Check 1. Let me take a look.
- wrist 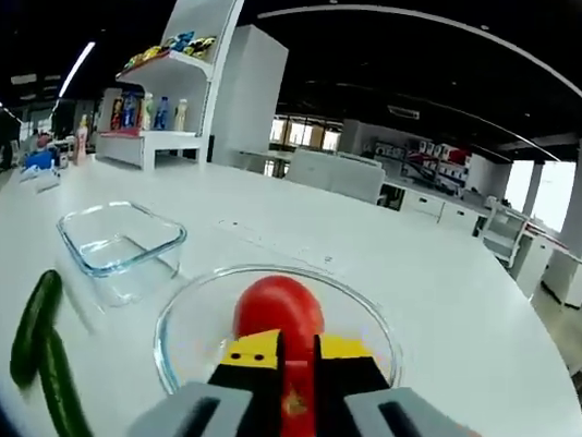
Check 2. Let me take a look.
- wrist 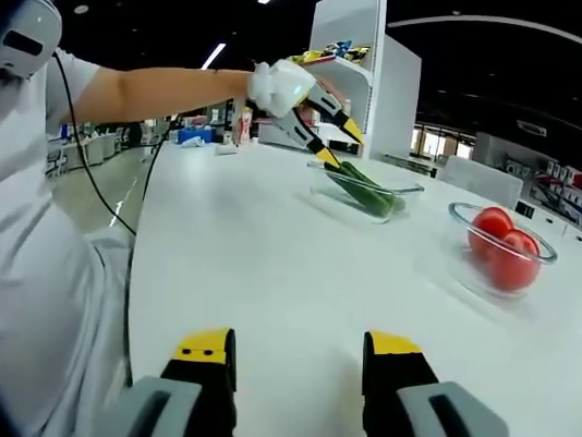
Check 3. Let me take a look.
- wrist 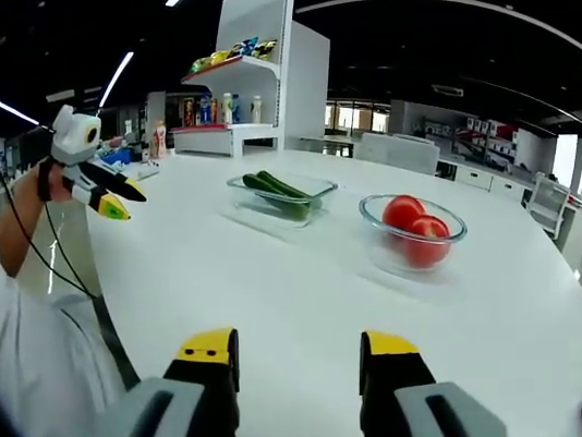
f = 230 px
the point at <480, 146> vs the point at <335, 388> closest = The point at <335, 388>
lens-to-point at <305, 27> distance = 243.8 centimeters
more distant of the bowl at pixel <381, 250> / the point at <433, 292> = The bowl at pixel <381, 250>
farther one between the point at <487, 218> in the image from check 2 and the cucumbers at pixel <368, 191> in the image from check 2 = The cucumbers at pixel <368, 191> in the image from check 2
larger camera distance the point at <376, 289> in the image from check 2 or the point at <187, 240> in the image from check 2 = The point at <187, 240> in the image from check 2
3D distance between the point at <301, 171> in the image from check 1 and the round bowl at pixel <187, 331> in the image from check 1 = 99.6 centimeters
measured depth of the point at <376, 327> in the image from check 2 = 14.1 centimeters
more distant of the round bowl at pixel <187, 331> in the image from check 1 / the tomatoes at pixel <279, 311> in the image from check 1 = The round bowl
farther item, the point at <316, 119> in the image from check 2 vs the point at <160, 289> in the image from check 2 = The point at <316, 119> in the image from check 2
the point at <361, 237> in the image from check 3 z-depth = 36.0 centimeters
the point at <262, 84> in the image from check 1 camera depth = 277.1 centimeters
